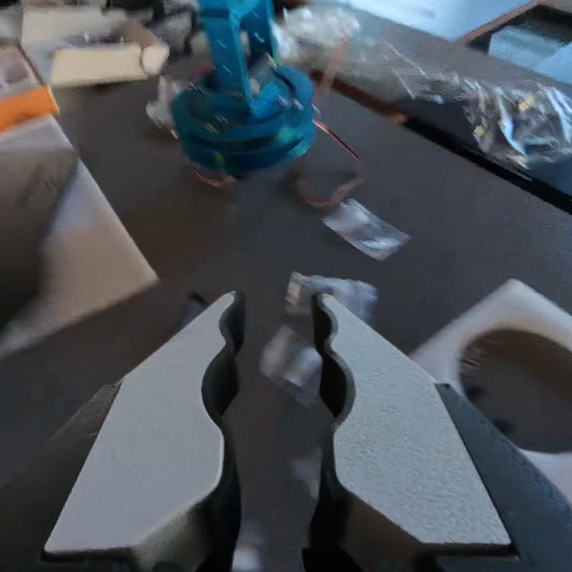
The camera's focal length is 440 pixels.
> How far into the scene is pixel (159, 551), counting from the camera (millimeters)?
About 60 millimeters.
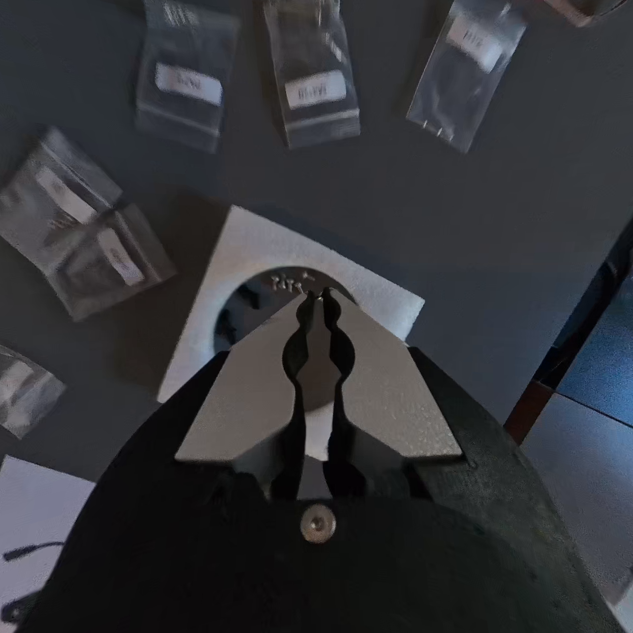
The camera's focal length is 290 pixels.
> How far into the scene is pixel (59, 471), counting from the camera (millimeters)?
About 184 millimeters.
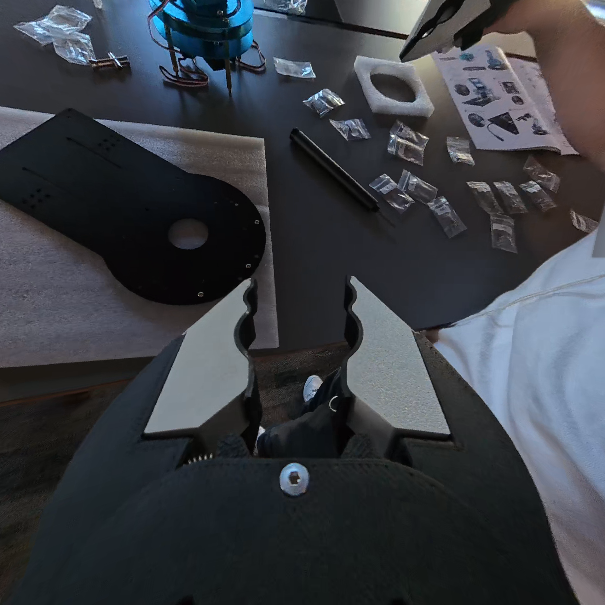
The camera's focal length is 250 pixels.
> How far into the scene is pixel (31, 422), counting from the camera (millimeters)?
About 1001 millimeters.
